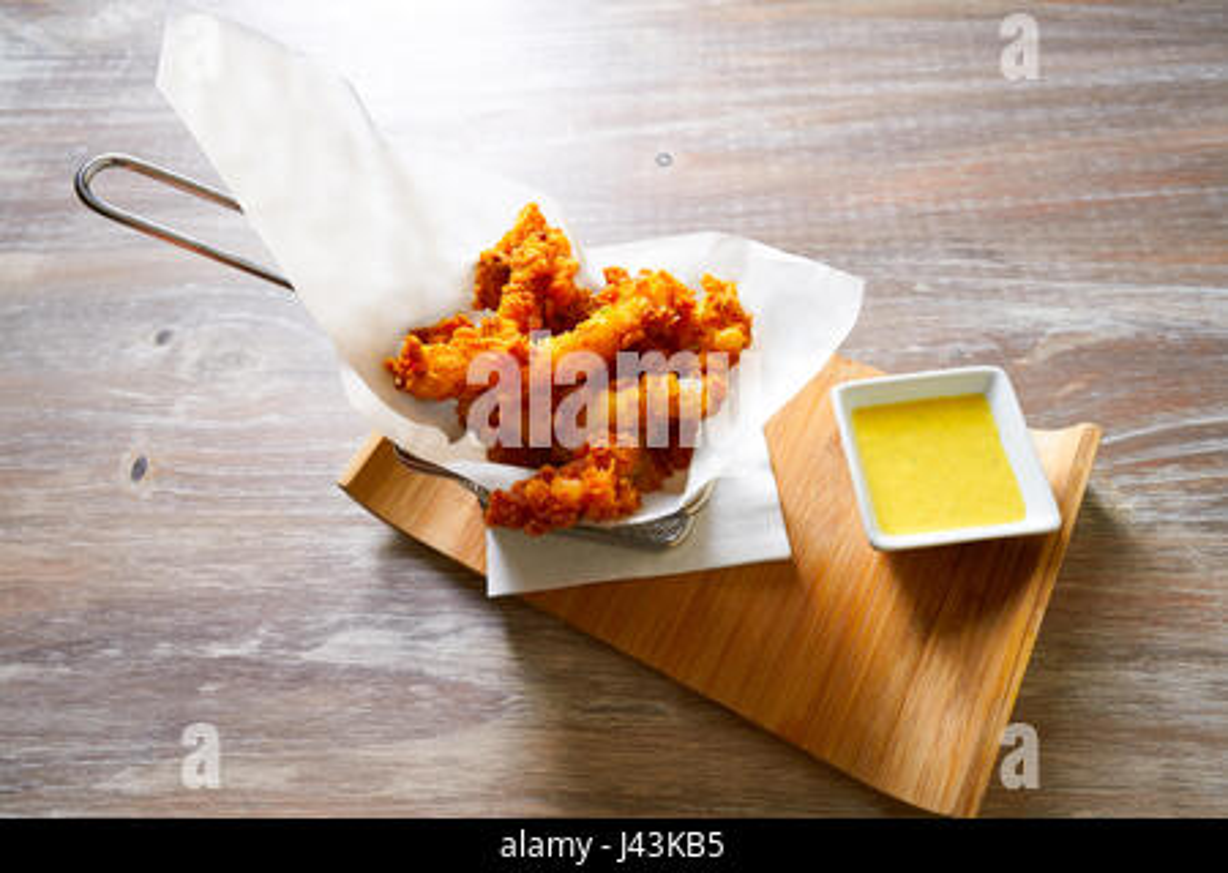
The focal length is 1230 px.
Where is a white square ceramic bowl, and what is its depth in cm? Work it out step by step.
Location: (1008, 435)
Endpoints: (836, 388), (1060, 516)
Span in the image = √((1060 - 836)² + (516 - 388)²) = 258 px
Actual span ≈ 9.4 cm
Distance = focal length × actual span / span in the image = 1230 × 9.4 / 258 = 44.8 cm
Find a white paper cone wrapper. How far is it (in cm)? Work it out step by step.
Location: (427, 260)
Endpoints: (159, 80), (787, 544)
Span in the image = √((787 - 159)² + (544 - 80)²) = 781 px
Actual span ≈ 26.5 cm
Distance = focal length × actual span / span in the image = 1230 × 26.5 / 781 = 41.7 cm
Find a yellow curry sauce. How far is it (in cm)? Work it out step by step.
Location: (937, 465)
Endpoints: (855, 432), (1021, 500)
Span in the image = √((1021 - 855)² + (500 - 432)²) = 179 px
Actual span ≈ 6.5 cm
Distance = focal length × actual span / span in the image = 1230 × 6.5 / 179 = 44.7 cm
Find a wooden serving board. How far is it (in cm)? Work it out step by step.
Location: (817, 609)
Endpoints: (342, 484), (1030, 653)
Span in the image = √((1030 - 342)² + (653 - 484)²) = 708 px
Actual span ≈ 25.4 cm
Distance = focal length × actual span / span in the image = 1230 × 25.4 / 708 = 44.1 cm
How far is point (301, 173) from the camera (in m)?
0.410
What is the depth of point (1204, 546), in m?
0.475
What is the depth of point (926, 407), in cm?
46.0
